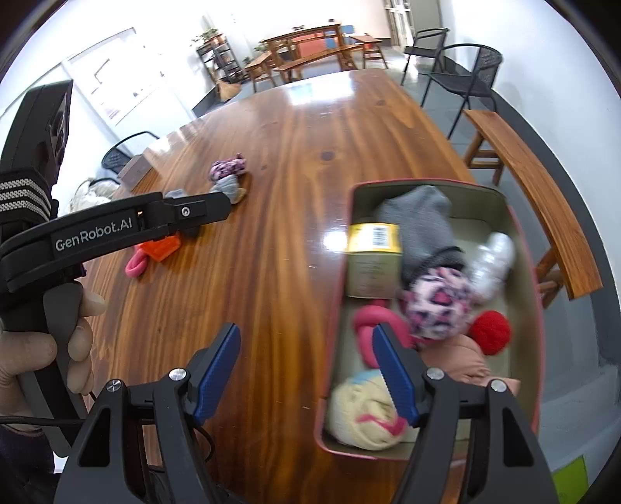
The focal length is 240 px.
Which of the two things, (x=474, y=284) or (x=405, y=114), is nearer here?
(x=474, y=284)

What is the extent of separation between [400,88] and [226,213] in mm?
568

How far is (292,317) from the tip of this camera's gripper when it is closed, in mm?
118

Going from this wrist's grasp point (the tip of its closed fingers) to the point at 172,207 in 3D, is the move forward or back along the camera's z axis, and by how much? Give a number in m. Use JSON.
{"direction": "back", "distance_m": 0.026}

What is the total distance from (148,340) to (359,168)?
0.401 m

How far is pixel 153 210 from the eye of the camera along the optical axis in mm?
84

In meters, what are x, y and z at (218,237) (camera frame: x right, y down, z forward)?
(-0.129, -0.039, 0.333)

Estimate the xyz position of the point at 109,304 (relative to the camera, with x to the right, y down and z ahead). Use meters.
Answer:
(-0.391, 0.080, 0.349)

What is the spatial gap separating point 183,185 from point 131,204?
44.5 cm

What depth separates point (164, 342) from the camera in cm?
27.2

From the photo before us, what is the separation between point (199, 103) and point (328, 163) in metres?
3.541

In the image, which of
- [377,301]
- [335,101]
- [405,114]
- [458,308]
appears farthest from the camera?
[335,101]

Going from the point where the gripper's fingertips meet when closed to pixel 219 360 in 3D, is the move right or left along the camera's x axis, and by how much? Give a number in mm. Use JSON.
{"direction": "left", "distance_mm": 37}

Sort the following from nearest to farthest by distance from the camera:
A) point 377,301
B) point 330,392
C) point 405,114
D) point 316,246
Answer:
point 330,392 < point 377,301 < point 316,246 < point 405,114

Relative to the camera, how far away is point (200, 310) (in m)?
0.280

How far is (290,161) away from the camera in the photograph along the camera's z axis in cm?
37.5

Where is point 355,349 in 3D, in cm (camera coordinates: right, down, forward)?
(4.6, 8.0, 20.8)

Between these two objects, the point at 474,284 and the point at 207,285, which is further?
the point at 207,285

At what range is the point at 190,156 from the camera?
51.9 centimetres

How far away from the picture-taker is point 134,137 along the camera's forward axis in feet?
5.280

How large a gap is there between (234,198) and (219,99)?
384.2 centimetres

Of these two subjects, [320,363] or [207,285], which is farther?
[207,285]

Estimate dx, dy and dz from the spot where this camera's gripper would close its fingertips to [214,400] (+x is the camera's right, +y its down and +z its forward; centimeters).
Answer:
(-3.7, 1.7, -5.2)

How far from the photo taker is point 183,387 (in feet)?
0.230

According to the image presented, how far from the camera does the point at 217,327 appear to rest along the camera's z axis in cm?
26.2

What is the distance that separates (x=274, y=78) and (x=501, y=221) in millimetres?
3793

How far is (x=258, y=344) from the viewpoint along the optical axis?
0.240 metres
